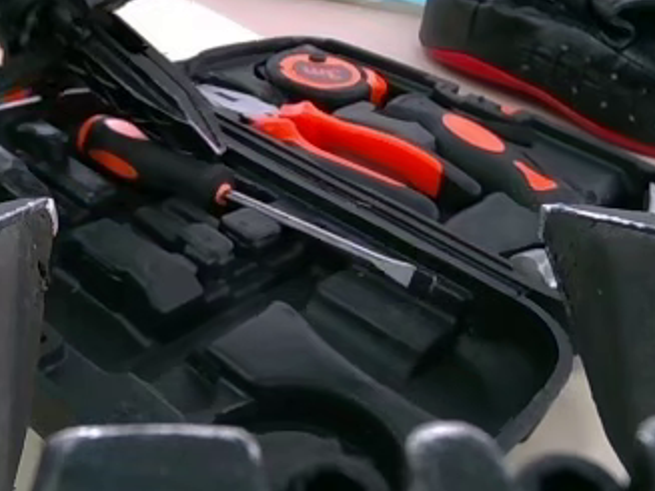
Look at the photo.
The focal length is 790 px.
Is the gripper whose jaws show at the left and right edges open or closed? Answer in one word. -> Open
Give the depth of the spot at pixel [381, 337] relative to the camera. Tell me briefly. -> It's roughly 26.2cm from the lens.
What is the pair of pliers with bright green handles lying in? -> The pliers' handles are orange-red and black, not green, and they are lying in a black tool case.
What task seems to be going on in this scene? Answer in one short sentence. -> A robot seems to be picking up tools from a tool case or putting them away in it.
